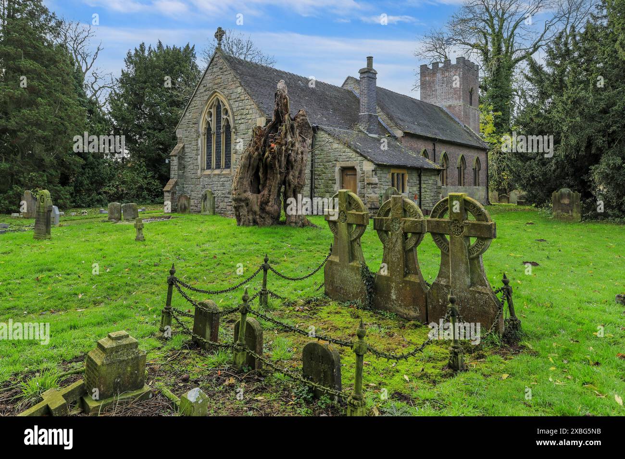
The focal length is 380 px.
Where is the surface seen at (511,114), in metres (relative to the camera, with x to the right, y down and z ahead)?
(18.24, -10.56, 34.91)

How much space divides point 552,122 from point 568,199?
4345mm

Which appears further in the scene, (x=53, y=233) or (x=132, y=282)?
(x=53, y=233)

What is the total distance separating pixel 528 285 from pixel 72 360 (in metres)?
7.93

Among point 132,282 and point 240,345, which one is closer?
point 240,345

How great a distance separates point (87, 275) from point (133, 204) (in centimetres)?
905

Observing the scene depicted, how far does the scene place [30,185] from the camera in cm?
2097

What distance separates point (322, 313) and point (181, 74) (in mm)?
31223

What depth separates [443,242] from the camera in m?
5.79

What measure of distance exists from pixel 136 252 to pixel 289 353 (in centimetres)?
701

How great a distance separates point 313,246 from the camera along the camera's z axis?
11.7 meters

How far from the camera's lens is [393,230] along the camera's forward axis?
6375 millimetres

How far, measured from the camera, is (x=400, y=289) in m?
6.29

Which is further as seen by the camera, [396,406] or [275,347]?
[275,347]

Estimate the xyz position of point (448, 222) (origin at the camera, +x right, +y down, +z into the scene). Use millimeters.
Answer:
(2018, -110, 5633)

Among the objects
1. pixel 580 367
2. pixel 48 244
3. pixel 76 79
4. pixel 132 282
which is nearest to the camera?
pixel 580 367

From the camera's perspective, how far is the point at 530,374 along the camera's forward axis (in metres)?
4.29

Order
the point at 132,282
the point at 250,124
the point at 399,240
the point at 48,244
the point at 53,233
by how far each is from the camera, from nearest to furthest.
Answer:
the point at 399,240 → the point at 132,282 → the point at 48,244 → the point at 53,233 → the point at 250,124

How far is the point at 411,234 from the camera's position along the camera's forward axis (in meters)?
6.20

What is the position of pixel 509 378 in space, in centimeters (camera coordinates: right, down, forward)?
(218, 165, 421)

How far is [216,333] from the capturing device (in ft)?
16.9

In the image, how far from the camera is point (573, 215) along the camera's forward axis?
17750 mm

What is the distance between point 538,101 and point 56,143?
27.1m
